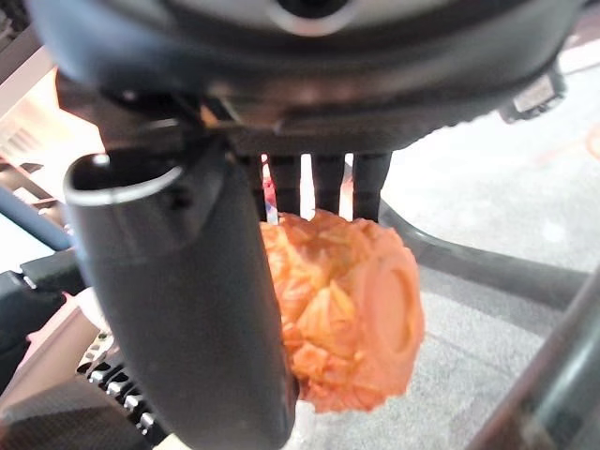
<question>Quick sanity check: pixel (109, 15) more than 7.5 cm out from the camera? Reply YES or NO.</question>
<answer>NO</answer>
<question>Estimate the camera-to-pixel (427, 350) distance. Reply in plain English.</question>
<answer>Roughly 14.4 cm from the viewpoint.</answer>
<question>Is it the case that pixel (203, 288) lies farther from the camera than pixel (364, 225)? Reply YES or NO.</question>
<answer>NO</answer>
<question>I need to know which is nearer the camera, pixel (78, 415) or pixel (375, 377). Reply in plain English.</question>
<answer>Going with pixel (375, 377).</answer>
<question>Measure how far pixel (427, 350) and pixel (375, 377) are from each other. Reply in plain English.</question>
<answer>Roughly 6.8 cm in a straight line.</answer>
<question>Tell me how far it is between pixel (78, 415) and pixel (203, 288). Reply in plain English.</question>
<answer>That's roughly 18.7 cm.</answer>
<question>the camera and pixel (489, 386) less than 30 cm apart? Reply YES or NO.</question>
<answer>YES</answer>
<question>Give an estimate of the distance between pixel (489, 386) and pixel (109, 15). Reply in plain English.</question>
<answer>Straight line: 16.3 cm.</answer>
